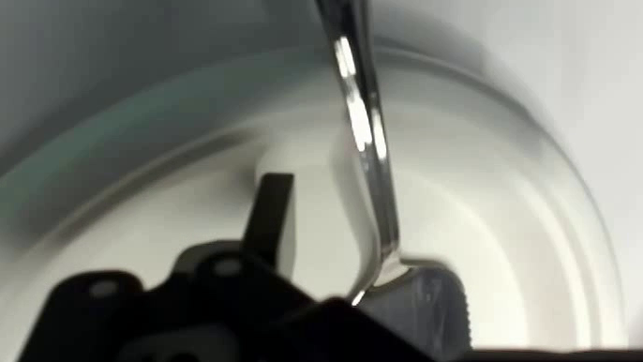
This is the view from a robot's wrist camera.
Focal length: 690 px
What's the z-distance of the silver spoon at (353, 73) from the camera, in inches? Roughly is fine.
7 in
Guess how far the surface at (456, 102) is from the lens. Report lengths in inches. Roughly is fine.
8 in
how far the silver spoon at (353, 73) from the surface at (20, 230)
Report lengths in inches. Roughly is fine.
3 in
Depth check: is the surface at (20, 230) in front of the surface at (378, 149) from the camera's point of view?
Yes
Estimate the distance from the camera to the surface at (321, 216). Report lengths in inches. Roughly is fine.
7 in
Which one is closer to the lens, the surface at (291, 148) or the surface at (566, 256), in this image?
The surface at (291, 148)
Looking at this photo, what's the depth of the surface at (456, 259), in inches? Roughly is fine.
8 in
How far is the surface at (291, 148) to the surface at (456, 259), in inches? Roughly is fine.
3 in
